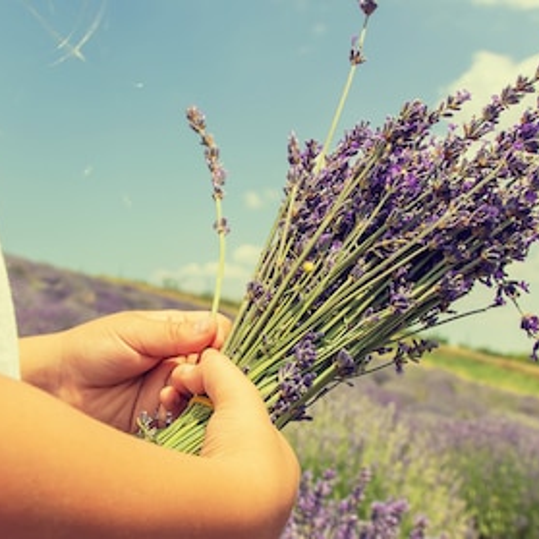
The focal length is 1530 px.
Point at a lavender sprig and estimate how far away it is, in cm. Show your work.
Pixel: (217, 194)
Edge pixels: (198, 109), (215, 315)
Size in the image = sqrt((215 - 198)^2 + (315 - 109)^2) = 207 px
Real size: about 11.5 cm
Depth = focal length * real size / size in the image = 1530 * 11.5 / 207 = 85.0 cm
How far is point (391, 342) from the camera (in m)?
0.803
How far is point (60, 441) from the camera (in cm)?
55.2
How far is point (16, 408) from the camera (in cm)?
54.8
